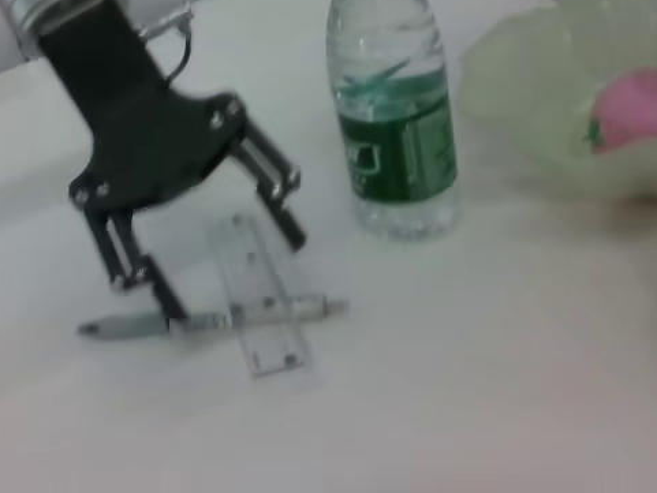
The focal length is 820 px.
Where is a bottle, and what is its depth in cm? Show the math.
Position in the image: (385, 49)
Edges: (331, 80), (445, 67)
Size in pixels = √((445 - 331)² + (80 - 67)²) = 115 px
Physical size ≈ 5.7 cm
Depth = focal length × physical size / size in pixels = 820 × 5.7 / 115 = 40.6 cm
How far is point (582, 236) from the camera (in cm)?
42.9
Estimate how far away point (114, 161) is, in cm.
37.3
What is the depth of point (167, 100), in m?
0.378
